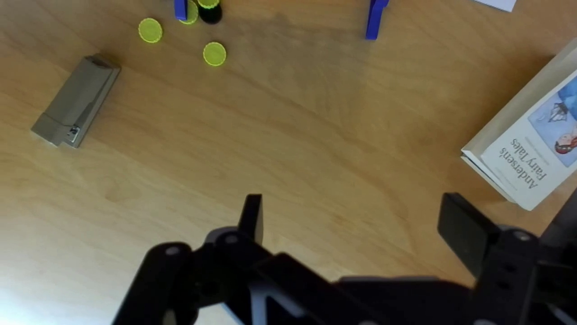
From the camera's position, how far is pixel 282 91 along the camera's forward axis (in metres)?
0.481

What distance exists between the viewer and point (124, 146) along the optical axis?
497mm

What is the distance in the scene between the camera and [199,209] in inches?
20.37

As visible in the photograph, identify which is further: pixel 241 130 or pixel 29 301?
pixel 29 301

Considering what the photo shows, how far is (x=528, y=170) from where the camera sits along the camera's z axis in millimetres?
447

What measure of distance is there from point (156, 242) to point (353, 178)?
1.075 ft

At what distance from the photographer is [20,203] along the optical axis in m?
0.514

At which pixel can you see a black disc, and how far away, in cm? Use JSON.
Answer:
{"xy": [210, 17], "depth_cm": 45.4}

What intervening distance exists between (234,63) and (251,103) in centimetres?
6.0

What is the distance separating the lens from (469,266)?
0.132 meters

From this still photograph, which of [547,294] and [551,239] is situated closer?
[547,294]

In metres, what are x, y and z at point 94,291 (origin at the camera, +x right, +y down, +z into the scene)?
(-0.325, 0.210, 0.548)

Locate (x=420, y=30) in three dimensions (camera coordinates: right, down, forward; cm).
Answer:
(18.1, -18.7, 46.4)

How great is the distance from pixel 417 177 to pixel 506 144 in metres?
0.123

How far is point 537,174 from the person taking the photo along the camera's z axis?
1.478 feet

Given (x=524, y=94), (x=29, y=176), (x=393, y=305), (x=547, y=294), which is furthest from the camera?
(x=29, y=176)

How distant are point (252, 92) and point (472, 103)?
0.321 metres

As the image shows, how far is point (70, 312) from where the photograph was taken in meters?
0.557
